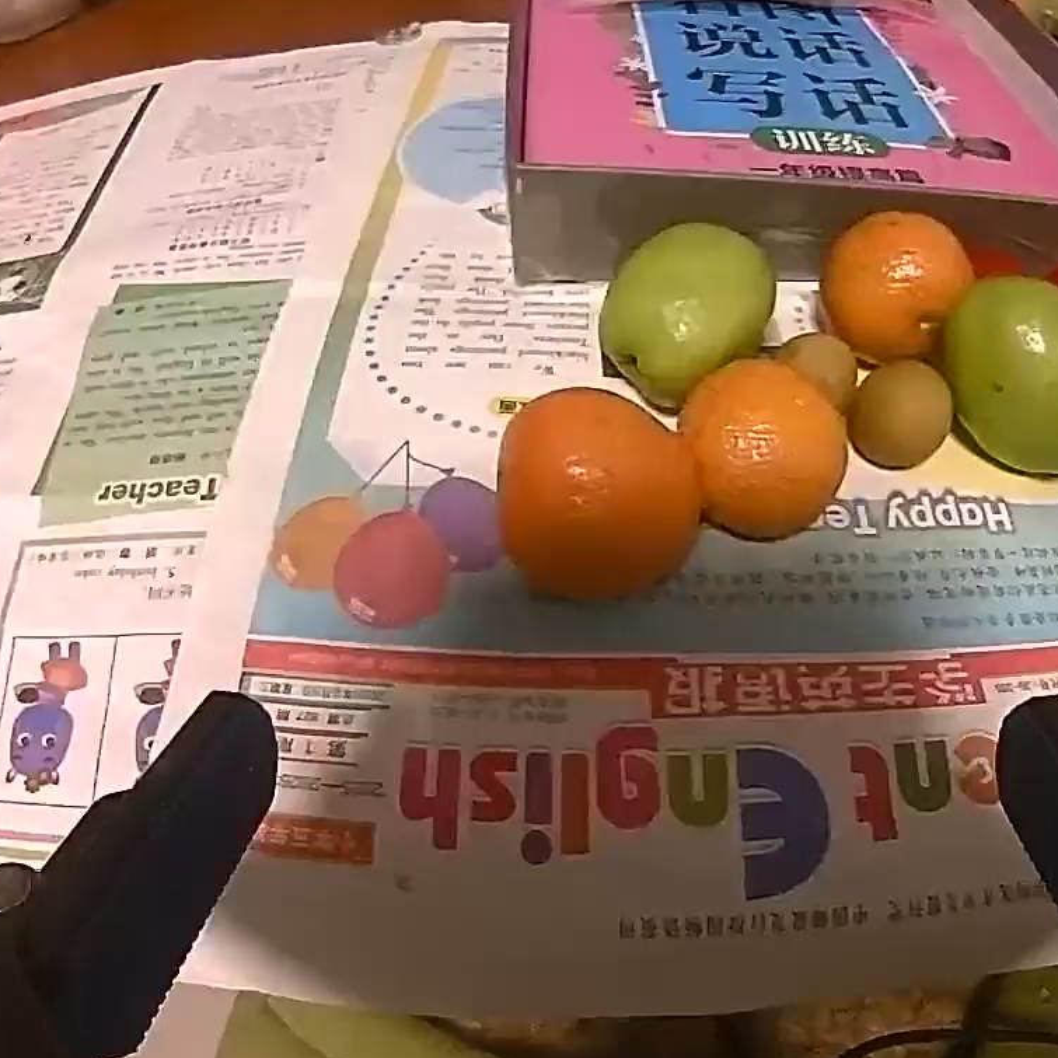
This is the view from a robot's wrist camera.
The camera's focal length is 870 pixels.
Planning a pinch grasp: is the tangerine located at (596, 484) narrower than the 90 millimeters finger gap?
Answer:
yes
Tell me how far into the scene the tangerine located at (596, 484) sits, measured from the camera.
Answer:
161 millimeters
